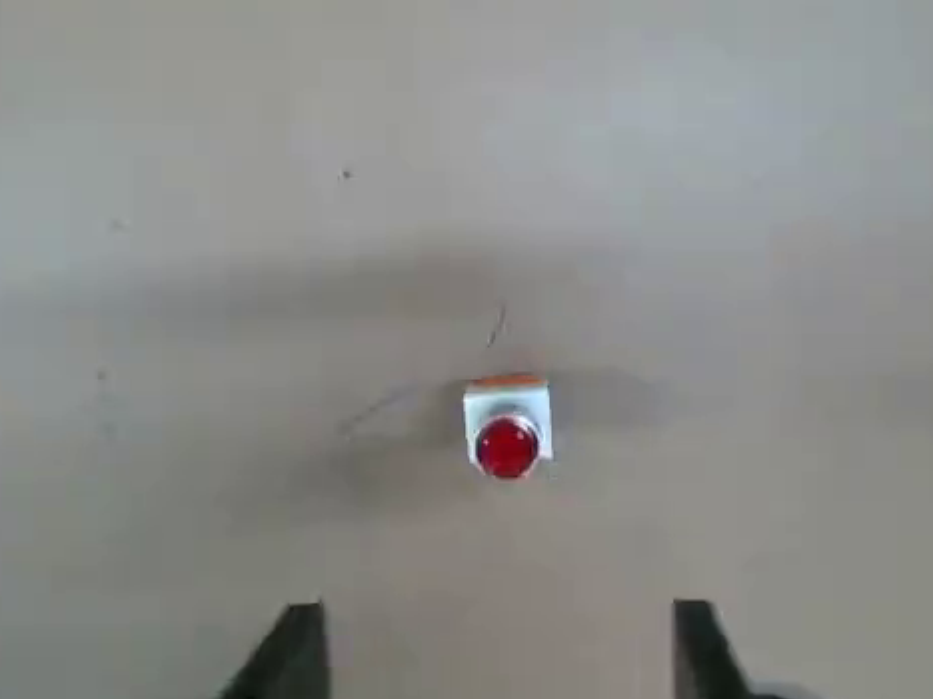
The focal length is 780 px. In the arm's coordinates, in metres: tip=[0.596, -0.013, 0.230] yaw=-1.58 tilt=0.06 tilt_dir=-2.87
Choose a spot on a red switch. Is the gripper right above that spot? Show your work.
Red switch: at (510, 446)
Spot straight below the gripper: (521, 419)
Gap right in the picture: about -0.004 m
Gap up in the picture: about -0.008 m
Picture right, in the arm's axes = (cos(yaw), sin(yaw)) = (cos(-1.58), sin(-1.58)) = (-0.009, -1.000)
Picture up, in the arm's axes = (-sin(yaw), cos(yaw)) = (1.000, -0.009)
Move = gap right * picture right + gap up * picture up = -0.004 * (-0.009, -1.000) + (-0.008) * (1.000, -0.009) = (-0.008, 0.004) m
Goal = tip + move = (0.596, -0.013) + (-0.008, 0.004) = (0.588, -0.009) m
Length of the move = sqrt((-0.008)^2 + 0.004^2) = 0.009 m
Lined up (within 0.02 m)? 0.009 < 0.02, so yes
